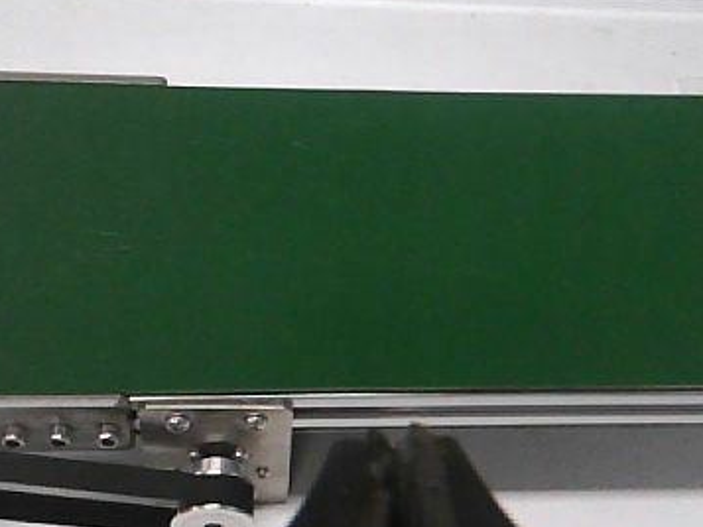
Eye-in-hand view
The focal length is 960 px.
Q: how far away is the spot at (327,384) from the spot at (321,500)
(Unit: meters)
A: 0.221 m
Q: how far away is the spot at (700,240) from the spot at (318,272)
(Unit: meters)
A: 0.146 m
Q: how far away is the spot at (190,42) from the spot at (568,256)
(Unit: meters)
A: 0.272 m
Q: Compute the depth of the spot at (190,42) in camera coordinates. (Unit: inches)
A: 21.0 in
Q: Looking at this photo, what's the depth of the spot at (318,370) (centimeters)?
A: 31.8 cm
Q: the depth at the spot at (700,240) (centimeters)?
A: 36.3 cm
